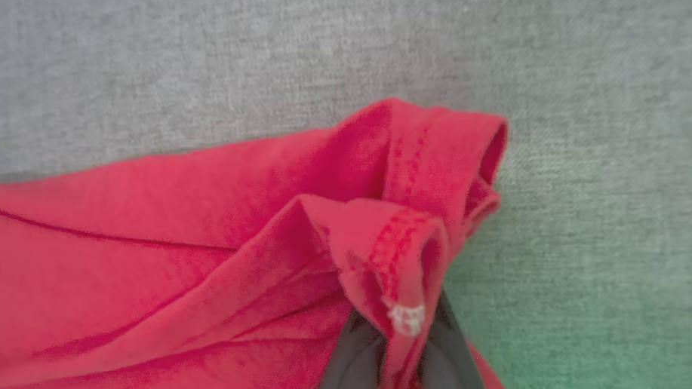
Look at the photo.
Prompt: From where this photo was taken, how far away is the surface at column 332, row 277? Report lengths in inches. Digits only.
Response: 3.6

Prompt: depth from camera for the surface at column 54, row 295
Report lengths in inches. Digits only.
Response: 4.5

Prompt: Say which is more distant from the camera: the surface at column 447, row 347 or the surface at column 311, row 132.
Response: surface at column 311, row 132

